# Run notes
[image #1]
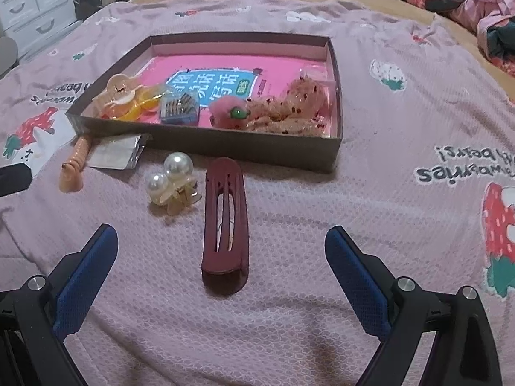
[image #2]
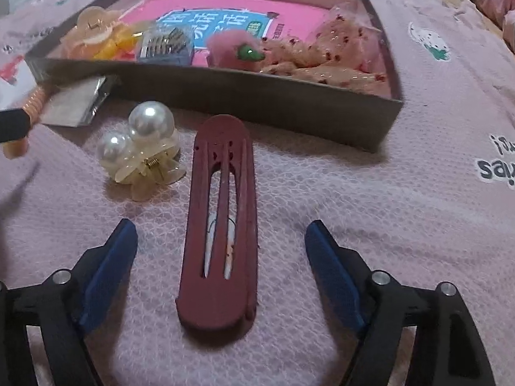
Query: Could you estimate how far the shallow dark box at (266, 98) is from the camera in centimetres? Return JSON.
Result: {"result_cm": 13.9}
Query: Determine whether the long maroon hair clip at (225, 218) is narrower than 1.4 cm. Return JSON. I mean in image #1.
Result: {"result": false}
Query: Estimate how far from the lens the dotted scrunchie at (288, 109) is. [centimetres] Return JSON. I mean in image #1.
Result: {"result_cm": 24.5}
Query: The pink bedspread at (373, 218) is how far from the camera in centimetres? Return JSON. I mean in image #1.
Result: {"result_cm": 17.4}
